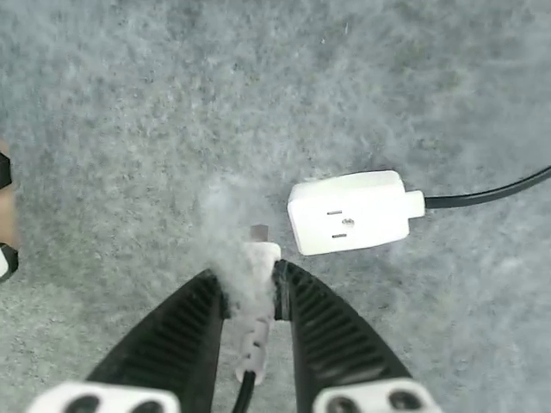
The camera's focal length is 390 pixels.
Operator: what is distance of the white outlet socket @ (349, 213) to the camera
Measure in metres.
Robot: It's about 0.165 metres away.
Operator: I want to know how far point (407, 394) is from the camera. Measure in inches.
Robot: The depth is 2.9 inches.
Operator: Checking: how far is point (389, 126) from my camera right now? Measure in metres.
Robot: Close to 0.169 metres.
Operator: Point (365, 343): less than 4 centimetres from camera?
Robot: No.
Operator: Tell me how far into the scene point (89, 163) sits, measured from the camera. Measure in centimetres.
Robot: I'd say 18.0 centimetres.
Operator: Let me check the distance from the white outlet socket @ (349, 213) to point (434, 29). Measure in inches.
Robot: About 3.1 inches, straight-line.
